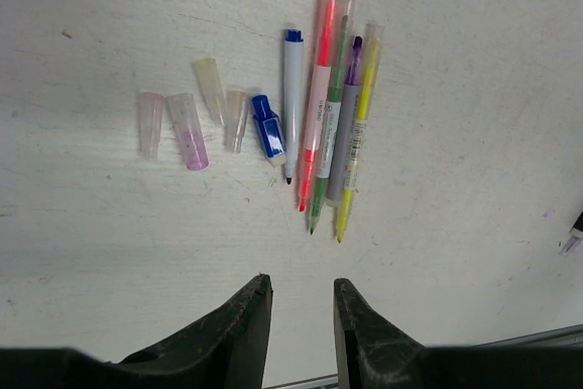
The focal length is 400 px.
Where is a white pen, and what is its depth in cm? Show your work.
Location: (293, 39)
Opposite edges: (293, 29), (293, 177)
Span in the image = 177 - 29 = 148 px
True span ~ 8.3 cm
Depth = focal length * true span / span in the image = 400 * 8.3 / 148 = 22.4 cm
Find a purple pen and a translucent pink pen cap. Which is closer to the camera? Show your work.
Purple pen: at (353, 80), depth ~ 23.1 cm
Translucent pink pen cap: at (180, 103), depth ~ 20.3 cm
Comparison: 20.3 < 23.1
Closer to the camera: translucent pink pen cap
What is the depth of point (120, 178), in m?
0.212
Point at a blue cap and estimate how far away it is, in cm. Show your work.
Location: (267, 121)
Opposite edges: (261, 95), (276, 155)
Span in the image = sqrt((276 - 261)**2 + (155 - 95)**2) = 62 px
True span ~ 3.3 cm
Depth = focal length * true span / span in the image = 400 * 3.3 / 62 = 21.3 cm
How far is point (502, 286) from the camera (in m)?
0.454
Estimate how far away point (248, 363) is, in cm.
10.0
